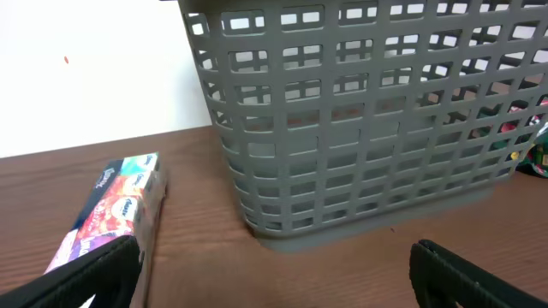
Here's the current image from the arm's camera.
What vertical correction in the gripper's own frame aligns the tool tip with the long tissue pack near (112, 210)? down by 11.0 cm
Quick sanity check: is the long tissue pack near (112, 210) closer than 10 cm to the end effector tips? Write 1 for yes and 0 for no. 0
